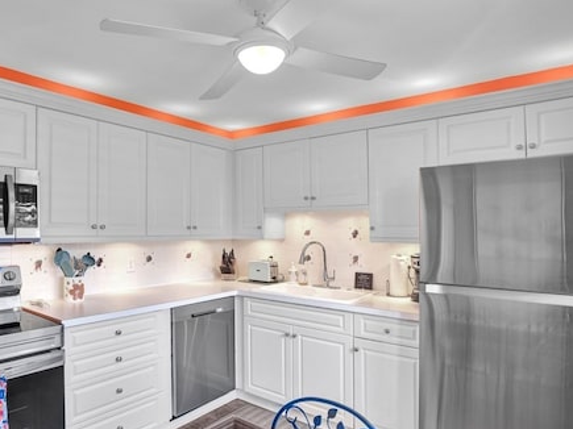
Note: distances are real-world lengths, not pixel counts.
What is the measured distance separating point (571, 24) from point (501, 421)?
1.98 m

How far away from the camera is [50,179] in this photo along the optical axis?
2458 millimetres

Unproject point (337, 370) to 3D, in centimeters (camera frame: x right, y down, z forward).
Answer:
(35, 108, 281)

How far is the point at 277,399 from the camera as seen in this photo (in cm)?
309

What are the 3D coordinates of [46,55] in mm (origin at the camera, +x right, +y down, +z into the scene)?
(-1405, -928, 2303)

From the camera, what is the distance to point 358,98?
327cm

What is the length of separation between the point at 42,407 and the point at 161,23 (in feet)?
6.78

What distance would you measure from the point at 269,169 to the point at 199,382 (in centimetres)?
187

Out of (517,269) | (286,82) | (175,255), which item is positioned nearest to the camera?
(517,269)

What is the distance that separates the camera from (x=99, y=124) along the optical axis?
2.76 metres

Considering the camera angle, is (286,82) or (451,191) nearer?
(451,191)

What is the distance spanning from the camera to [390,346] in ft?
8.56

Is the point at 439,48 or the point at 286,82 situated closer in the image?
the point at 439,48

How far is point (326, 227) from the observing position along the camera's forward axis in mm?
3663

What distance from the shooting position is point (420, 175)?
2361 mm

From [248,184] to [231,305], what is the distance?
1.14 metres

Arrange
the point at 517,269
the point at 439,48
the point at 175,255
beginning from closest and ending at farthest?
the point at 517,269 → the point at 439,48 → the point at 175,255

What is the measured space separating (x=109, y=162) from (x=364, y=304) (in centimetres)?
202

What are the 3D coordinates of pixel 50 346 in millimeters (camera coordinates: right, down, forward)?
(-1262, 708, 2023)

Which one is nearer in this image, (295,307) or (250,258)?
(295,307)

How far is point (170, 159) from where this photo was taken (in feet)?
10.8

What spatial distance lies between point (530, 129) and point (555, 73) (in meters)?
0.54

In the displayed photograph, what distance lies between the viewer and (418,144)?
2902 millimetres
